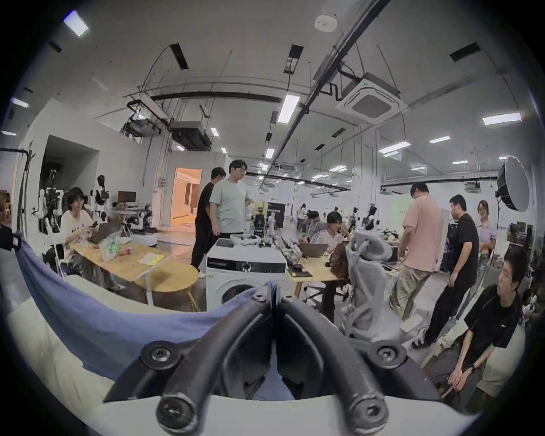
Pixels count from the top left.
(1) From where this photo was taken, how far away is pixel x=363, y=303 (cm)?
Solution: 82.7 centimetres
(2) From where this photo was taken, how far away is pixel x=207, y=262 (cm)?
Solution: 106.7 centimetres
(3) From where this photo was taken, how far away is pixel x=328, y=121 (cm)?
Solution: 578.8 centimetres
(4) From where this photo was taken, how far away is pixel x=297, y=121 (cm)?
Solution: 379.7 centimetres
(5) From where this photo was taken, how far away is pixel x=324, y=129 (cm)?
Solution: 653.6 centimetres
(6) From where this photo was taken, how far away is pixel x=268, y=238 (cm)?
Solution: 153.6 centimetres
